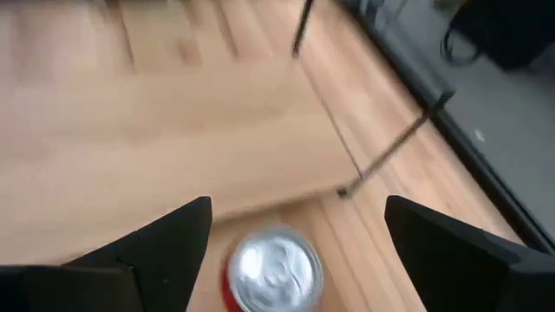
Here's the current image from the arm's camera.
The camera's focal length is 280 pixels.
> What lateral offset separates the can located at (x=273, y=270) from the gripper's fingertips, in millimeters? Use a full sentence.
Measured sideways from the fingers, the position of the can located at (x=273, y=270) is 13 mm to the left.
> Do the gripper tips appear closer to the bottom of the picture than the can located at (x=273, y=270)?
No.
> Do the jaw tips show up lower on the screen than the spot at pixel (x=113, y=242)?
No.
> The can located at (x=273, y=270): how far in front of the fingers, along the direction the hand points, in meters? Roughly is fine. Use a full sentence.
Looking down the gripper's axis, the fingertips are behind the can located at (x=273, y=270) by 0.04 m.
